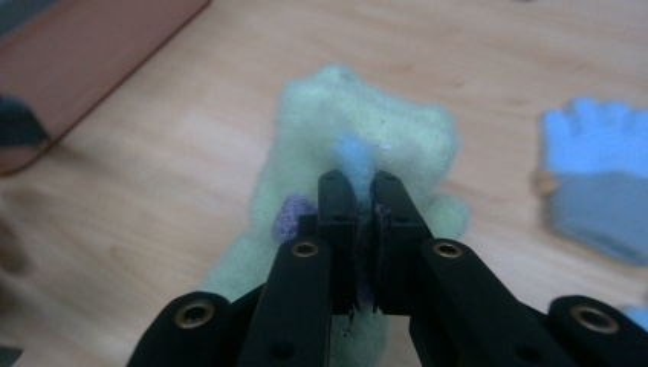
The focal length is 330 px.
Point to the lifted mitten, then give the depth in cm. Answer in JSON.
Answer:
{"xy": [359, 161], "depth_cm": 9.3}

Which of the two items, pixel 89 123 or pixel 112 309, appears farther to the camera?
pixel 89 123

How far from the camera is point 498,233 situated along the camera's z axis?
0.202 meters

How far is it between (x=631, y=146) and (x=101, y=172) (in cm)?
35.8

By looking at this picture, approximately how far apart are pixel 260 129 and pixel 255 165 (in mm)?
31

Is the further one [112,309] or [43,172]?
[43,172]

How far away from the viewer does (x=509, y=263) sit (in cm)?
19.3

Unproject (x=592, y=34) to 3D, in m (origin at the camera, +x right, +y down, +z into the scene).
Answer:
(0.243, -0.135, 0.299)

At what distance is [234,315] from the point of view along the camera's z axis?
0.060 meters

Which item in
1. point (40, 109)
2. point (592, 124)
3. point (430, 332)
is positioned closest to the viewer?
point (430, 332)

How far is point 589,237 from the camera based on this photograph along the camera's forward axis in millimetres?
189

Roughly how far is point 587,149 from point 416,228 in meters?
0.220

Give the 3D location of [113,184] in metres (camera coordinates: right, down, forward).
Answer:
(-0.138, 0.001, 0.218)

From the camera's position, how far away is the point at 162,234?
0.659 ft

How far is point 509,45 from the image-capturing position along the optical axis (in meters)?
0.291

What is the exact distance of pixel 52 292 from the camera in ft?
0.602

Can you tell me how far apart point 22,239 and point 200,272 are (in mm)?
113

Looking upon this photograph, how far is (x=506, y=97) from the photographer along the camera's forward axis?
0.851 ft
